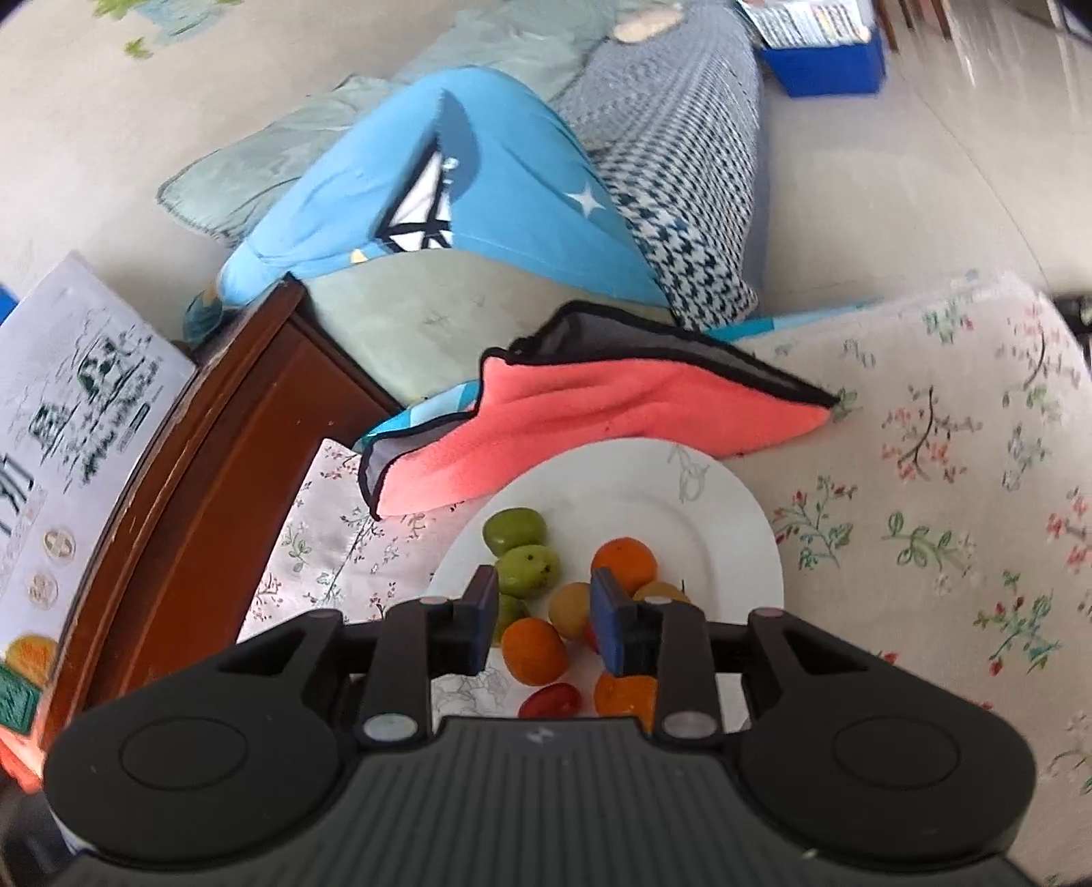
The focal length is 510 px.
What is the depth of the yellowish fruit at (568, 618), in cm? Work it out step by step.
Actual size ≈ 2.6 cm
Opposite edges: (568, 583), (568, 640)
Size in pixels = 640 - 583 = 57 px
Distance = focal length · actual size / size in pixels = 510 · 2.6 / 57 = 23.3 cm
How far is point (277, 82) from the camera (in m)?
0.734
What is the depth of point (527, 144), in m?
0.270
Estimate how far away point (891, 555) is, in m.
0.175
